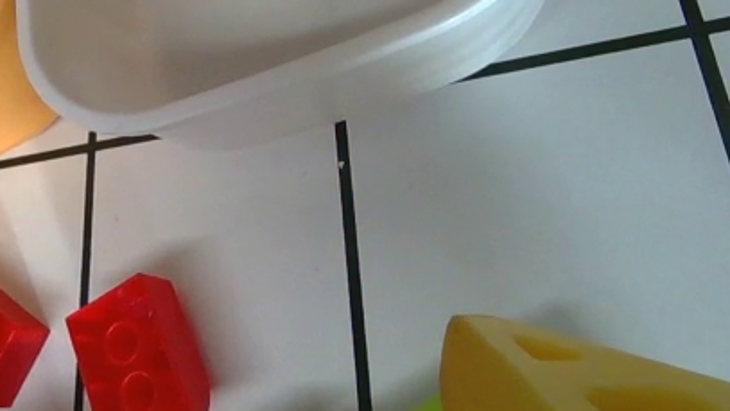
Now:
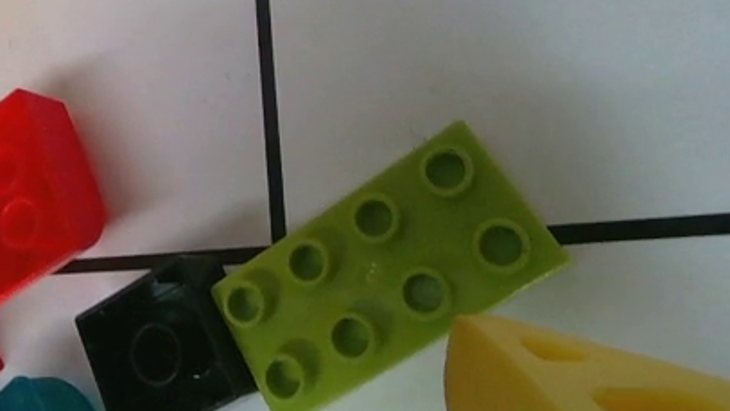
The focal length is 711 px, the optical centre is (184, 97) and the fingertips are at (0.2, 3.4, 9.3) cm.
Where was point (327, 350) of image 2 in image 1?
out of view
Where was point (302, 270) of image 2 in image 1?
out of view
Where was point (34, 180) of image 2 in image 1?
[153, 356]
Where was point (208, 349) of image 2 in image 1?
out of view
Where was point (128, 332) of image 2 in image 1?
out of view
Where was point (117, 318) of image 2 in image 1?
out of view
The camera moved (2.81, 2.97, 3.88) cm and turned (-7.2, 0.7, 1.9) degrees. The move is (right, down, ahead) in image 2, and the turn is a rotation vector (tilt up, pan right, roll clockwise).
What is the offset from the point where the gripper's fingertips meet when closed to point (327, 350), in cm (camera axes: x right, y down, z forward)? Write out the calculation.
In image 1: out of view, so can't triangulate
Depth: about 13.7 cm
Right of the camera = (x - centre x) * depth / focal length = (327 - 184) * 13.7 / 711 = 2.8 cm
Down from the camera = (y - centre y) * depth / focal length = (350 - 97) * 13.7 / 711 = 4.9 cm
Offset = (right, down, depth) - fingertips = (2.8, 4.9, 13.7) - (0.2, 3.4, 9.3) = (2.6, 1.5, 4.4) cm
Between the fingers? no
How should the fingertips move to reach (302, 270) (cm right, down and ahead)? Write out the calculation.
In image 1: out of view, so can't triangulate
Depth: about 14.2 cm
Right of the camera = (x - centre x) * depth / focal length = (302 - 184) * 14.2 / 711 = 2.4 cm
Down from the camera = (y - centre y) * depth / focal length = (270 - 97) * 14.2 / 711 = 3.5 cm
Offset = (right, down, depth) - fingertips = (2.4, 3.5, 14.2) - (0.2, 3.4, 9.3) = (2.2, 0.1, 4.9) cm
Between the fingers? no
